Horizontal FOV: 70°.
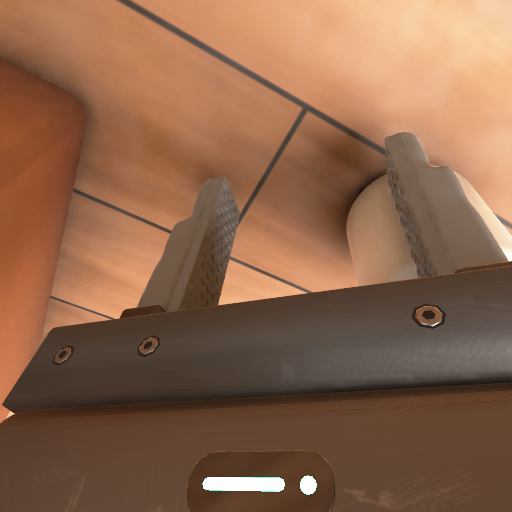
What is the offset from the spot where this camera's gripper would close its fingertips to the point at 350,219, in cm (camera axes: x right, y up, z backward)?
(2.4, -1.4, -2.3)

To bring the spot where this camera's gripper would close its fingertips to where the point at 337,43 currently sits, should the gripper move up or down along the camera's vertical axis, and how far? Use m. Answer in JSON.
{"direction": "up", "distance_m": 0.047}

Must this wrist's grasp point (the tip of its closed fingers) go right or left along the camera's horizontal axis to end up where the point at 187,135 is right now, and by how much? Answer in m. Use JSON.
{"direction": "left", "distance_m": 0.050}

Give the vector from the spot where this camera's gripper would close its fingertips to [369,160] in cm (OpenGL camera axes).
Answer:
(3.1, 1.1, -1.4)

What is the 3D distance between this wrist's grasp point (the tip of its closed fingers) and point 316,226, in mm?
43

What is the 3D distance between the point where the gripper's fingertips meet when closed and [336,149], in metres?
0.03

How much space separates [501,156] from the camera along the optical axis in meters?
0.16

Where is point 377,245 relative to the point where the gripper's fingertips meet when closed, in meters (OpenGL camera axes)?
(0.026, -0.028, 0.010)

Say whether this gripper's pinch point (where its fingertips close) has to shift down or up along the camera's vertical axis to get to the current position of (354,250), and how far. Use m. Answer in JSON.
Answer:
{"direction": "down", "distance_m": 0.029}

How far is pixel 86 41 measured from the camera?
0.456 ft

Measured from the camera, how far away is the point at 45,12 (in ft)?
0.44

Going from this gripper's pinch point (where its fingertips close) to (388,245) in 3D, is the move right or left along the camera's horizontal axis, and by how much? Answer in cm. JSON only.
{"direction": "right", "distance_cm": 2.8}

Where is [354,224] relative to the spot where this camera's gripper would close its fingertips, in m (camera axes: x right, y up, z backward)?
(0.024, -0.017, -0.016)

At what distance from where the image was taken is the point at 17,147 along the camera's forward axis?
0.12m

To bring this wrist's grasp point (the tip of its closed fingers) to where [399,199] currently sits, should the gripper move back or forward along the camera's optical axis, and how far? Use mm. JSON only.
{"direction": "back", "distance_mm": 33}

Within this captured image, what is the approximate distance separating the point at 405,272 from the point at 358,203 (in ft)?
0.18

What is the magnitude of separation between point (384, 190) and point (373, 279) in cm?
4.4

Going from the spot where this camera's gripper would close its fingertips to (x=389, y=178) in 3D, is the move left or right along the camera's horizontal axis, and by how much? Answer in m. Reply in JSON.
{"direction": "right", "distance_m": 0.031}

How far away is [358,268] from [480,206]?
5.0 cm

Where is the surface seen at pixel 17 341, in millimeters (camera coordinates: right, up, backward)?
(-130, -46, -197)
